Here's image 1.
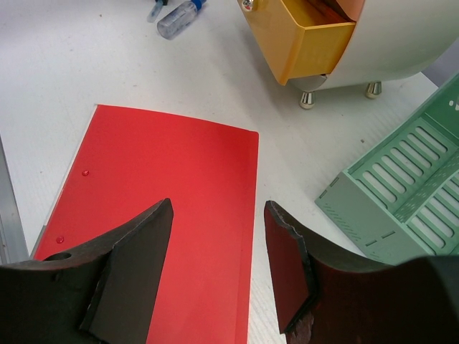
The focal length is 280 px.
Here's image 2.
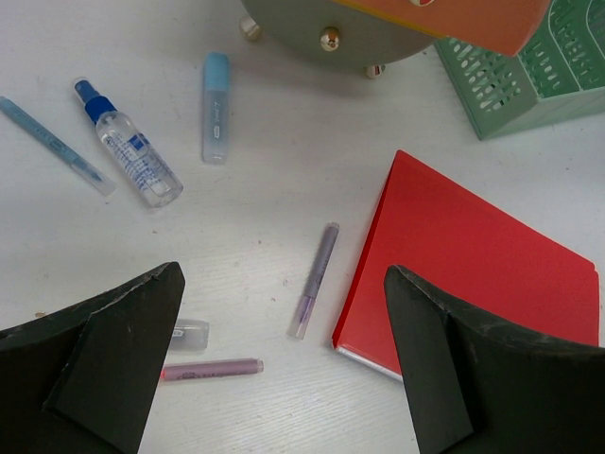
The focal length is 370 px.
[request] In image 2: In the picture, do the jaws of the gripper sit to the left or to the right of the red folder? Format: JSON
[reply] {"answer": "left"}
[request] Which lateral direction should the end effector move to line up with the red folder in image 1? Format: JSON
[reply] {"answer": "left"}
